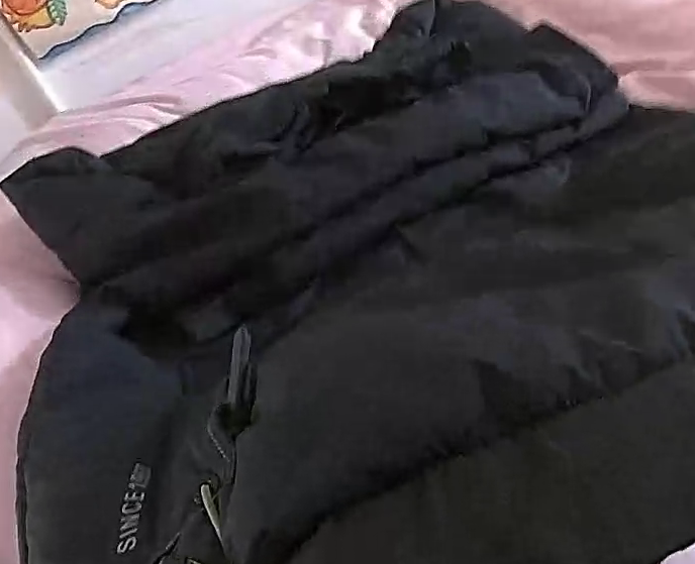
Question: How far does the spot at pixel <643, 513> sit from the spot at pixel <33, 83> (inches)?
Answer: 32.6

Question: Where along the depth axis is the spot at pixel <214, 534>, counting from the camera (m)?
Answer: 0.107

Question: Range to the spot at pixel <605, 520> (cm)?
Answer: 8.4

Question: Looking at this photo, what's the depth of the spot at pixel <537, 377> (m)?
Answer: 0.108

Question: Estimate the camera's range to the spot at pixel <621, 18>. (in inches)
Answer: 21.0

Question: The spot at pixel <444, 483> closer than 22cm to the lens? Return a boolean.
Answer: True

